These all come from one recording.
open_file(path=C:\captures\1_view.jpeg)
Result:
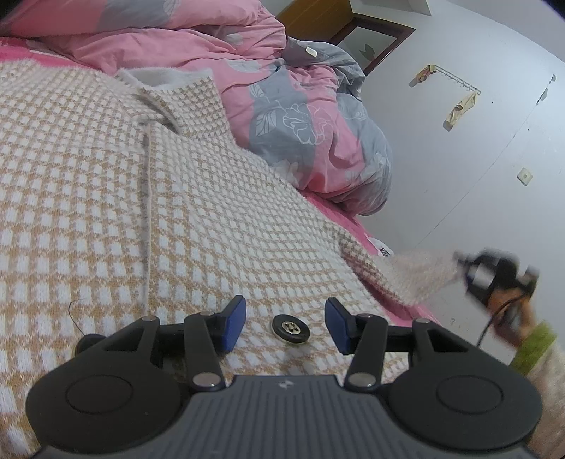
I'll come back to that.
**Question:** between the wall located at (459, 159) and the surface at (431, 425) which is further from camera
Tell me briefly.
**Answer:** The wall located at (459, 159) is more distant.

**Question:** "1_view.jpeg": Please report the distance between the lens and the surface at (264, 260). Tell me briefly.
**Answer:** I'd say 211 mm.

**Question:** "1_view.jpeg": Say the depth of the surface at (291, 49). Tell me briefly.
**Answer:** Roughly 581 mm from the viewpoint.

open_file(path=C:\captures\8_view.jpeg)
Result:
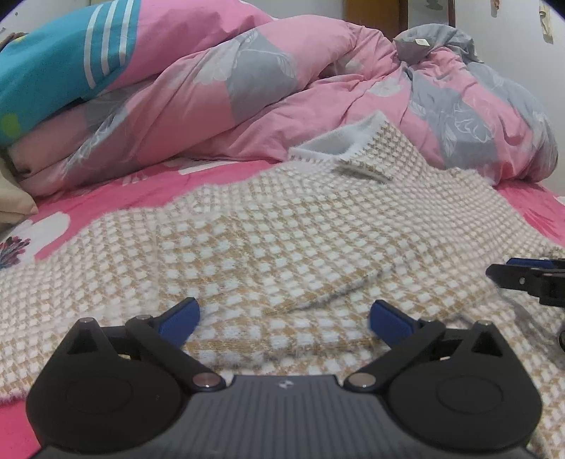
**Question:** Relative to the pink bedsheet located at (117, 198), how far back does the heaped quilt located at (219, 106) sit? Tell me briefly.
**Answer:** 62 mm behind.

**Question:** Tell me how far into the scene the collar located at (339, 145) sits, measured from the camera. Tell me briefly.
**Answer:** The camera is 348 mm from the collar located at (339, 145).

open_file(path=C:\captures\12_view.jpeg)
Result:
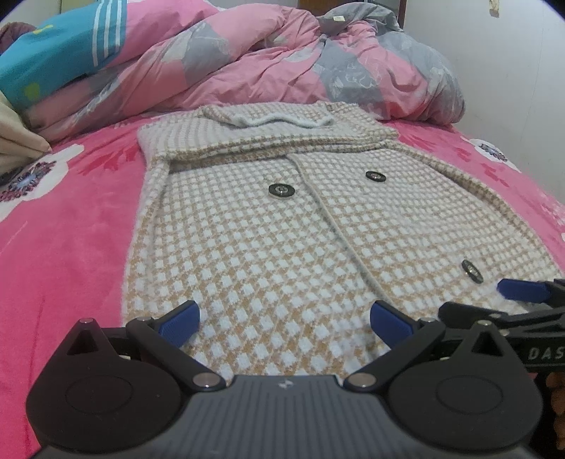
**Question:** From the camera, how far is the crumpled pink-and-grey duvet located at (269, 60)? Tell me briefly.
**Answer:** The camera is 573 mm from the crumpled pink-and-grey duvet located at (269, 60).

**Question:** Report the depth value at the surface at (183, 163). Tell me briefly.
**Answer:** Around 309 mm.

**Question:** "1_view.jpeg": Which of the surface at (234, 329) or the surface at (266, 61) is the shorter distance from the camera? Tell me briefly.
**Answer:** I'd say the surface at (234, 329).

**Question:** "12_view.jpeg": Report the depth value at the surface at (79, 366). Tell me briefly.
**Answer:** 52 mm or so.

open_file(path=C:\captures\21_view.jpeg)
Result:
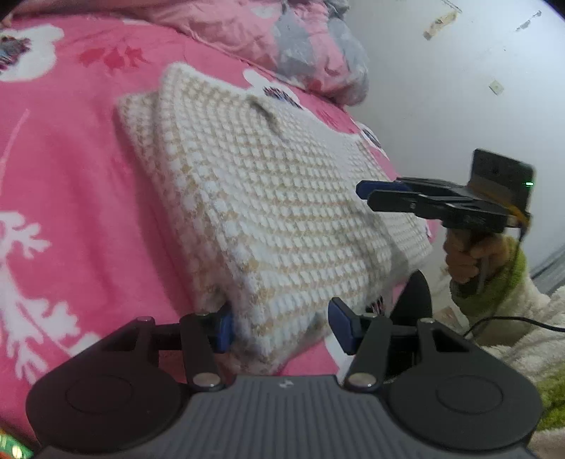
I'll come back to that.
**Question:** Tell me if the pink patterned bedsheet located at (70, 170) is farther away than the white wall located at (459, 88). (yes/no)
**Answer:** No.

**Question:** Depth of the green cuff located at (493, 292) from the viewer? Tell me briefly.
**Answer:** Looks like 280 mm.

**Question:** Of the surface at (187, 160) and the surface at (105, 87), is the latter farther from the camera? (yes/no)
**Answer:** Yes.

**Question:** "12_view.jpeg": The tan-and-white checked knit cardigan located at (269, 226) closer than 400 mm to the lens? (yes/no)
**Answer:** Yes.

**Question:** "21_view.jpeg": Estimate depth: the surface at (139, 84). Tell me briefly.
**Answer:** About 252 mm.

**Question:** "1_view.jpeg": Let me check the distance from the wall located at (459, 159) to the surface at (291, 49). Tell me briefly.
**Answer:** My estimate is 1238 mm.

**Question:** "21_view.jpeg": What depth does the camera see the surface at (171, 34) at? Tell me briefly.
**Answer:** That's 396 mm.

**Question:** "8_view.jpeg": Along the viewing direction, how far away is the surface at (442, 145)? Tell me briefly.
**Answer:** Maybe 352 mm.

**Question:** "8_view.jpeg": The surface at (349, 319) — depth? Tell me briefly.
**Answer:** Maybe 142 mm.

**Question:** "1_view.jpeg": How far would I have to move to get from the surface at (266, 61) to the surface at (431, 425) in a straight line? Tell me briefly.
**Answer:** Straight line: 690 mm.

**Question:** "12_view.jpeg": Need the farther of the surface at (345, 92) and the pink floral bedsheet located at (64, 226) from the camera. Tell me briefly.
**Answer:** The surface at (345, 92) is the farther one.

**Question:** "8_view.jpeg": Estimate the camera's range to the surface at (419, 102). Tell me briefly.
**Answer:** Around 406 mm.

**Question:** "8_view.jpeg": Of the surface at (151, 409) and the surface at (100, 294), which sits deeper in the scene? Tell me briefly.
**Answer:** The surface at (100, 294), I'd say.

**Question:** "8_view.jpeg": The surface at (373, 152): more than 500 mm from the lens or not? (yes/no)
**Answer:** No.

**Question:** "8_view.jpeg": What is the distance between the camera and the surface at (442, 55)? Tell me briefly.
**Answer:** I'd say 456 mm.

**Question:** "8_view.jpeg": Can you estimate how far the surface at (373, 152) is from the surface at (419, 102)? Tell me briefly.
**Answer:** ~220 mm

